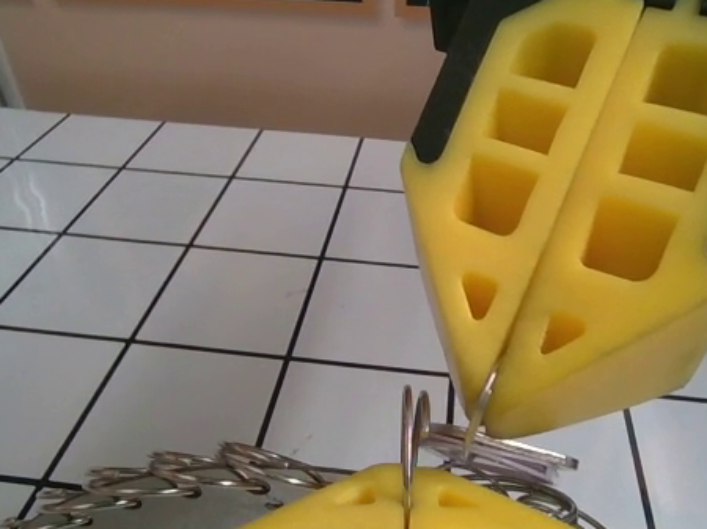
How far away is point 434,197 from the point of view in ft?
0.300

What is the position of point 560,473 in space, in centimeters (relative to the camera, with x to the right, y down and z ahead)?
(10.6, 10.8, 31.1)

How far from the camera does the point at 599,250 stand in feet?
0.291

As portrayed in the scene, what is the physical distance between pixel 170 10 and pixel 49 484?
476 millimetres

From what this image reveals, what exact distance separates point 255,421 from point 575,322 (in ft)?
0.941

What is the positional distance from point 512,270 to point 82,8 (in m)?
0.681

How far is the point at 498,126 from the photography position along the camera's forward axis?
9.5 cm

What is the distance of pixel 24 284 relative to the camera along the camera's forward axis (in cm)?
43.9

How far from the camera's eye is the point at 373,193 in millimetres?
527

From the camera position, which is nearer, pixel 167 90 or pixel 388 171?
pixel 388 171

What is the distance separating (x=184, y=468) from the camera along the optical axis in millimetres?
320

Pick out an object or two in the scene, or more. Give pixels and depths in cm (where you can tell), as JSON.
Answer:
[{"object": "flat silvery key blade", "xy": [520, 448]}, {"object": "coil", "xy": [137, 495], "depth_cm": 30.8}, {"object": "short curved wire", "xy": [484, 401]}, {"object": "keyring", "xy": [413, 441]}]

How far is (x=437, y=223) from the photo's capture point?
0.296 feet

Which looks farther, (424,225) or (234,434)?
(234,434)

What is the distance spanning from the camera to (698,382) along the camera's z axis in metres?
0.358

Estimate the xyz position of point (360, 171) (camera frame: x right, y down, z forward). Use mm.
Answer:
(7, -82, 555)

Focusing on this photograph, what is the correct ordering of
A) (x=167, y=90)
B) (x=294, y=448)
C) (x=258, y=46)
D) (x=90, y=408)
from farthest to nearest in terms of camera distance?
1. (x=167, y=90)
2. (x=258, y=46)
3. (x=90, y=408)
4. (x=294, y=448)
